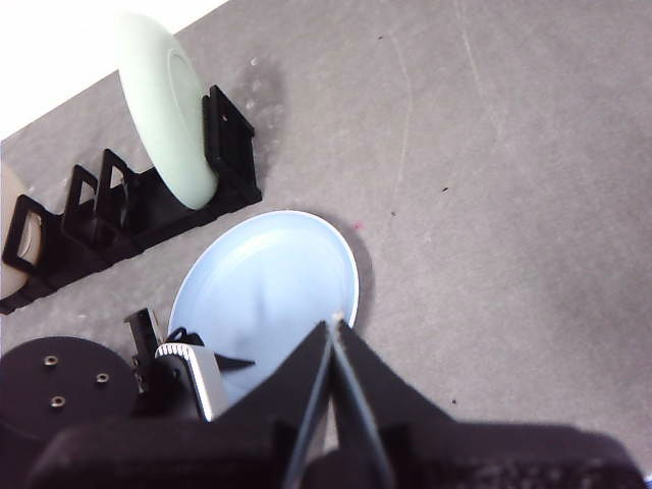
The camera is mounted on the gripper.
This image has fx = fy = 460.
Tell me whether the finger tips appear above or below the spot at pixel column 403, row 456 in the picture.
above
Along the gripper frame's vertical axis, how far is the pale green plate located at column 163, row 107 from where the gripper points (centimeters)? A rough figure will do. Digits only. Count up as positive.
4
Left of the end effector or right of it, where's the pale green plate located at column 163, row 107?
left
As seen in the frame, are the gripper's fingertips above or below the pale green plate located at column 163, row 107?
below
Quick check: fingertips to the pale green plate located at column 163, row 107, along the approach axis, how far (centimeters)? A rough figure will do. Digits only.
29
